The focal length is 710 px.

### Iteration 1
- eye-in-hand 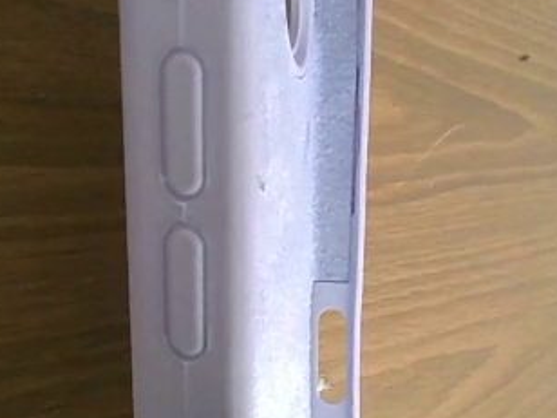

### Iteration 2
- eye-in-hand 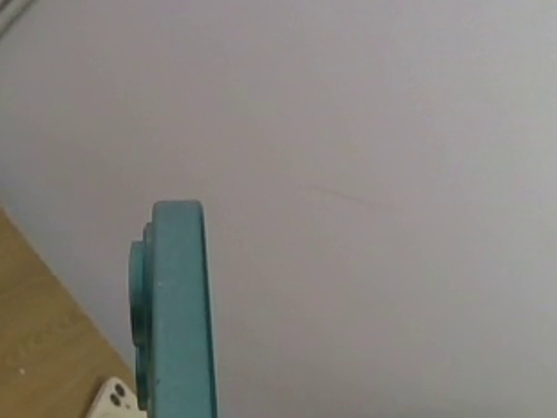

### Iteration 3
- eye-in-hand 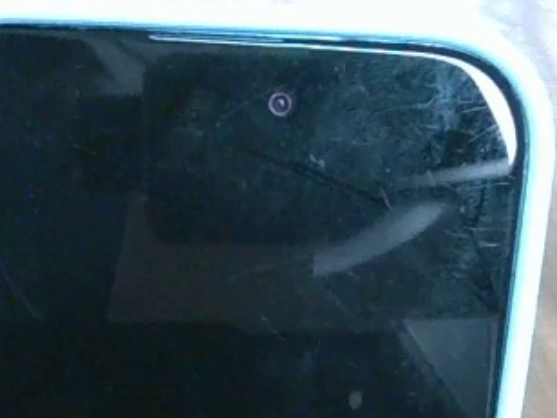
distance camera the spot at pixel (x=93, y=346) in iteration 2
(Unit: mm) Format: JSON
{"value_mm": 750}
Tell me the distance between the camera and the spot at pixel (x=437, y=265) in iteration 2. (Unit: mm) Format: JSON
{"value_mm": 780}
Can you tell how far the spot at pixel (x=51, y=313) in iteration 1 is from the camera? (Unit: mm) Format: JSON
{"value_mm": 97}
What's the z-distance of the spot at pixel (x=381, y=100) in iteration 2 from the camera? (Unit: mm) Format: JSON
{"value_mm": 761}
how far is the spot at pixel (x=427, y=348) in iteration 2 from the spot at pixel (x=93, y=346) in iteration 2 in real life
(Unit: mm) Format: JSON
{"value_mm": 368}
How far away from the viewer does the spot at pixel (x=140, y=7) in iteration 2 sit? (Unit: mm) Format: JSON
{"value_mm": 780}
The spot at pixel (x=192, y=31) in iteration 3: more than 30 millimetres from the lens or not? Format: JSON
{"value": true}
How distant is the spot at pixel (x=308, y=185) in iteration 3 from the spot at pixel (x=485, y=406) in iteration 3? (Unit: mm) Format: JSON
{"value_mm": 32}
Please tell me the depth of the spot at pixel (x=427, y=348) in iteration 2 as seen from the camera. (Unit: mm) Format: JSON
{"value_mm": 797}
